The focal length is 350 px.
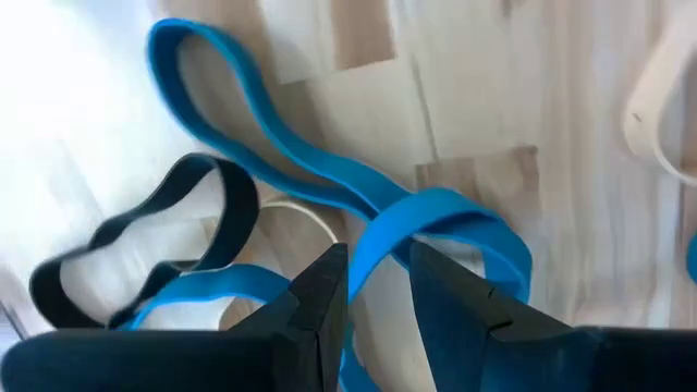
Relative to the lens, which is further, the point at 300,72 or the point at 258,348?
the point at 300,72

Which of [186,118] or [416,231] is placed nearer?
[416,231]

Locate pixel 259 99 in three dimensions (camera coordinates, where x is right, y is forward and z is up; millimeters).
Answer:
(-33, 130, 37)

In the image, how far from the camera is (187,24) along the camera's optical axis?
0.119 m

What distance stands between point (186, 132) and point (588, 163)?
0.148 metres

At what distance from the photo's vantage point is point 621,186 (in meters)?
0.124

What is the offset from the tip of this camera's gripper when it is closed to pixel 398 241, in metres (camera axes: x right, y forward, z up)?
(0.005, 0.001, 0.006)

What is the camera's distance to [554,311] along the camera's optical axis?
5.72 inches

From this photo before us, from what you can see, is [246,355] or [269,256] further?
[269,256]

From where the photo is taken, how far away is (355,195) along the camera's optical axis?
0.135 metres

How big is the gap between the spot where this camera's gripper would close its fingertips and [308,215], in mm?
48

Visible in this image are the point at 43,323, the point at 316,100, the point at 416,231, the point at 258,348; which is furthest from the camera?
the point at 43,323

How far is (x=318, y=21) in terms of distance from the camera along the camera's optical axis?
124mm

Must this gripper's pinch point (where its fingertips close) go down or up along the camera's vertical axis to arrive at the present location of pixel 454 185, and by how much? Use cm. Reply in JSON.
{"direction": "up", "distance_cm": 2.4}

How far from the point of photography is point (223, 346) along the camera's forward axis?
0.035 meters

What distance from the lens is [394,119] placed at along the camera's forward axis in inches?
5.14

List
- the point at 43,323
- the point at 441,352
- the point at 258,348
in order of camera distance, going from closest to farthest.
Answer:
the point at 258,348 < the point at 441,352 < the point at 43,323

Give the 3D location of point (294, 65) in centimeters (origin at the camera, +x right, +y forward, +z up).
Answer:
(-2.1, 13.1, 4.9)

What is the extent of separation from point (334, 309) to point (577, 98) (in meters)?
0.107

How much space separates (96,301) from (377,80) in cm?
18.7

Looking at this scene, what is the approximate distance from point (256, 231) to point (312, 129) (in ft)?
0.173

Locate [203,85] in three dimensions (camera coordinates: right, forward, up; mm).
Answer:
(-58, 137, 44)

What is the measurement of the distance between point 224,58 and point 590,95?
0.426 ft

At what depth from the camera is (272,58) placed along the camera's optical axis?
13.1 centimetres

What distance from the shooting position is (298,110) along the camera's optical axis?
136mm

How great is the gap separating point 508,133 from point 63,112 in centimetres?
18.6

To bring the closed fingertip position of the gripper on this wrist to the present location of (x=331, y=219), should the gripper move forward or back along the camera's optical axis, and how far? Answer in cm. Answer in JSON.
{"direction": "forward", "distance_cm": 3.8}
